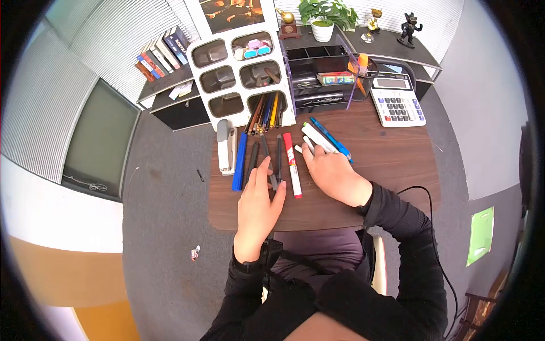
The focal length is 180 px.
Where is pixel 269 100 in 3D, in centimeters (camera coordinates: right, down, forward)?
(0.8, -15.1, 38.1)

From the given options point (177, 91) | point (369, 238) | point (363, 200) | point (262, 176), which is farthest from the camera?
point (177, 91)

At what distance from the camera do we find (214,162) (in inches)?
16.26

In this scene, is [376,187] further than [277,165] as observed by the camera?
No

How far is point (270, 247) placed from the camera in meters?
0.30

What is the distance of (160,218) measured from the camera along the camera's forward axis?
1247mm

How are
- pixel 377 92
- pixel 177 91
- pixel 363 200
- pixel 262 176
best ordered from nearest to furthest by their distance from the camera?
1. pixel 363 200
2. pixel 262 176
3. pixel 377 92
4. pixel 177 91

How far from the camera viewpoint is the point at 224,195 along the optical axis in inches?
15.28

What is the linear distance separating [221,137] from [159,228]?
4.339ft

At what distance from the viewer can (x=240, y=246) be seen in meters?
0.27

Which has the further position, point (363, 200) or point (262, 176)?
point (262, 176)

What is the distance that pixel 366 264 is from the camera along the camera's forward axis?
16.51 inches

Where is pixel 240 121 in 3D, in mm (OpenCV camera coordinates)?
(-62, -111, 419)

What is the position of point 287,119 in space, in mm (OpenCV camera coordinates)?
(46, -102, 373)

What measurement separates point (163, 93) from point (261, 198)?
1.28 meters

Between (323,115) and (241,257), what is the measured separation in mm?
353

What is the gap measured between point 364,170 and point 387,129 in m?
0.13

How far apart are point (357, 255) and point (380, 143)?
1.097ft

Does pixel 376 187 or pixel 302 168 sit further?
pixel 302 168

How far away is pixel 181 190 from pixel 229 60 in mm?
1196

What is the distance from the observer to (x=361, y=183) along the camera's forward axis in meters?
0.25

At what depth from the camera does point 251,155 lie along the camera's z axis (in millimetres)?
394

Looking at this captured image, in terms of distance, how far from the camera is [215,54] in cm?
39.1
